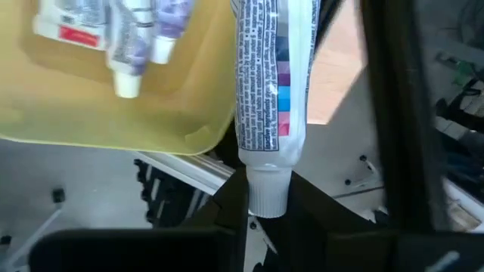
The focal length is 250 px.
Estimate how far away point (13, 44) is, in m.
0.143
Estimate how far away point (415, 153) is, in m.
0.106
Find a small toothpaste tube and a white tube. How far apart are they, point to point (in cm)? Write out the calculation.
Small toothpaste tube: pixel (131, 11), depth ~ 15.0 cm
White tube: pixel (69, 20), depth ~ 14.4 cm
Offset in the image plane ~ 3.5 cm
Depth offset = 15.0 - 14.4 = 0.6 cm
Total distance = sqrt(offset in the image plane**2 + depth offset**2) = sqrt(3.5**2 + 0.6**2) = 3.6 cm
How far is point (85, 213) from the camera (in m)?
1.420
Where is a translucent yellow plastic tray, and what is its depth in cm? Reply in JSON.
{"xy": [51, 72], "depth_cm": 15.8}
